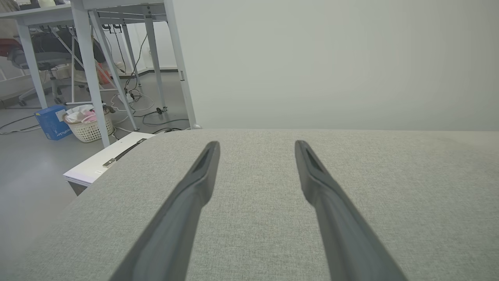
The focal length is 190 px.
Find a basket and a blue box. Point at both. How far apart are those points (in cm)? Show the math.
Basket: pixel (85, 130), depth ≈ 118.2 cm
Blue box: pixel (56, 129), depth ≈ 127.9 cm
Offset across the image ≈ 31.7 cm
Depth offset = 127.9 - 118.2 = 9.7 cm
Straight-line distance = sqrt(offset across the image^2 + depth offset^2) = sqrt(31.7^2 + 9.7^2) = 33.2 cm
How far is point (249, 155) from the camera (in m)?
0.36
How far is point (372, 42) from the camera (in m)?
0.54
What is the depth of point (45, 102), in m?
1.31
